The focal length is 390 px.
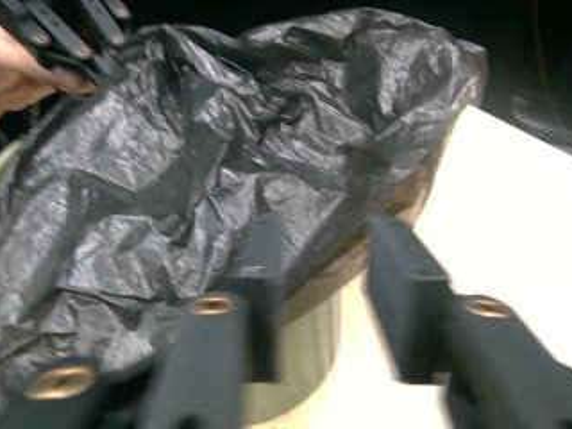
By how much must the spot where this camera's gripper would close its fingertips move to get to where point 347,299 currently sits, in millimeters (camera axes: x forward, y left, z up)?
(236, -46, -70)

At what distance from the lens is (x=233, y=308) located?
6.9 cm

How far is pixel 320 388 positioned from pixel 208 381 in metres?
0.27

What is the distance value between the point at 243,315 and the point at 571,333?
32.5 cm

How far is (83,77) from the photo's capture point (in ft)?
0.77

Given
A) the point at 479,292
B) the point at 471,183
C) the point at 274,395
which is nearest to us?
the point at 274,395

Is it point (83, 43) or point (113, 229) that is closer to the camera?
point (113, 229)

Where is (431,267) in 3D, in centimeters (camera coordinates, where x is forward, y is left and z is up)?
(7.3, -2.8, -1.0)

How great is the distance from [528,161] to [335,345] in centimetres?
32.8

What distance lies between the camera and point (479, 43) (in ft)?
4.93

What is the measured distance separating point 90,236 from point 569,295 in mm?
354

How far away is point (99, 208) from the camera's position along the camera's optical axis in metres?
0.16

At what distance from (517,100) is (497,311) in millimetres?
1794

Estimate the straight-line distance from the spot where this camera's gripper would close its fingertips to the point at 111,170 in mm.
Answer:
103

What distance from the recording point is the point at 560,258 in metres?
0.34

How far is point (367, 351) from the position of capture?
0.31 metres

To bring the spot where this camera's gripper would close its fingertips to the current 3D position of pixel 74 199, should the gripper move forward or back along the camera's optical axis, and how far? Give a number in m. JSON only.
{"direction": "forward", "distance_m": 0.049}

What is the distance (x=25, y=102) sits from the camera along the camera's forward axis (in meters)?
0.30

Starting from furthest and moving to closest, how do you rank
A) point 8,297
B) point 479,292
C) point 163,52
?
point 479,292, point 163,52, point 8,297

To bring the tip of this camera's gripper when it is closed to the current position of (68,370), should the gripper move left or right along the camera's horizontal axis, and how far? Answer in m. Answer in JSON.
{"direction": "left", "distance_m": 0.041}

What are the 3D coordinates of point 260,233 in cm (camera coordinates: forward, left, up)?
(9.2, 0.6, -0.4)

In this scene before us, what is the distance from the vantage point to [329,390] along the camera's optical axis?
0.29 meters

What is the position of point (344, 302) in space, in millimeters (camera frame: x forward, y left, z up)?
(346, -52, -79)

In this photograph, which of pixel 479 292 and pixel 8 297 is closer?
pixel 8 297

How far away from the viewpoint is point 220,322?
65 millimetres

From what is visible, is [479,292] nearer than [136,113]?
No
